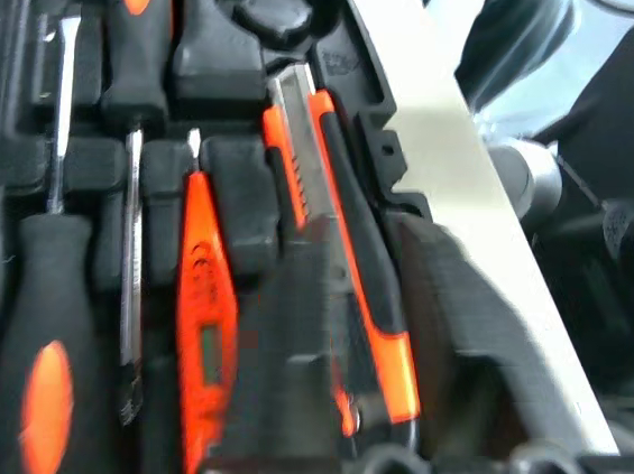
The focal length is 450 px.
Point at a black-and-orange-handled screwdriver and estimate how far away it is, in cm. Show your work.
Position in the image: (207, 317)
Opposite edges: (177, 301), (236, 301)
Apparent size = 236 - 177 = 59 px
Physical size ≈ 1.6 cm
Distance from the camera = focal length * physical size / apparent size = 450 * 1.6 / 59 = 12.2 cm
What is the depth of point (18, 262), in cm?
12.0
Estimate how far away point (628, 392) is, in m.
0.291
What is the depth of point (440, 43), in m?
0.252
